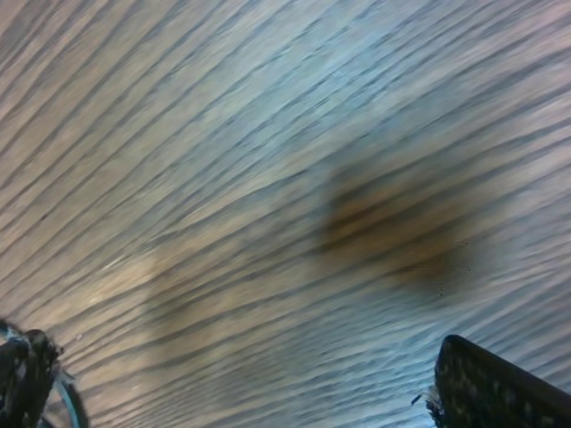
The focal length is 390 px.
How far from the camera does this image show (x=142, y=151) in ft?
0.454

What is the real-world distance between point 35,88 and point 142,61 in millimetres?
48

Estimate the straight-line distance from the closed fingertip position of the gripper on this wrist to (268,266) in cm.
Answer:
4.5

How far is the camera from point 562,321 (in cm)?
12.4

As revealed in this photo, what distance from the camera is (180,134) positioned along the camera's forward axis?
0.135 meters

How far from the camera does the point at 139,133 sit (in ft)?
0.452

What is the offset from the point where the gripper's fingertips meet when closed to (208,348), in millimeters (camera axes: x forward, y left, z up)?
(50, 20, -17)

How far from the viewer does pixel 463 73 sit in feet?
0.391

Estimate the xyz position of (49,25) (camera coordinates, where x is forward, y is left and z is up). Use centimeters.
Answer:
(13.8, 9.0, 7.2)

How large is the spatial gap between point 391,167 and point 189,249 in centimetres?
7.6

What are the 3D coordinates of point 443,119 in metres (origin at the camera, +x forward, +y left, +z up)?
(0.122, -0.048, 0.029)

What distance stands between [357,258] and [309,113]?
1.99 inches

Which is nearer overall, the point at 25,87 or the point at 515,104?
the point at 515,104

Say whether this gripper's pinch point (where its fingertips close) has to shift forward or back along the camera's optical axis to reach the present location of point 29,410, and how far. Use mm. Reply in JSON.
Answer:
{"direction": "back", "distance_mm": 17}

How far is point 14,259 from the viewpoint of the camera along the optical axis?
6.06 inches

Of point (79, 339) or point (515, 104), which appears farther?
point (79, 339)

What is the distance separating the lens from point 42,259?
0.152m

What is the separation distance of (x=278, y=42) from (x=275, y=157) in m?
0.038

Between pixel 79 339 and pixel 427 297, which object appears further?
pixel 79 339

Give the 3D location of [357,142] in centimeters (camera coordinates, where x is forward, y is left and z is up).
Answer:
(12.6, -2.3, 2.3)

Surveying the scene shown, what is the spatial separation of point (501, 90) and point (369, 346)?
0.295 feet

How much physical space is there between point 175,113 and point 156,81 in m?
0.014

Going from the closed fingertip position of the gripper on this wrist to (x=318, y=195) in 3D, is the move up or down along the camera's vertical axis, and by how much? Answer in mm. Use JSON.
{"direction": "up", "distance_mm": 41}

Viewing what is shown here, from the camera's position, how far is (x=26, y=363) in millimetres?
77

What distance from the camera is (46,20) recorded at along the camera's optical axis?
13.8cm
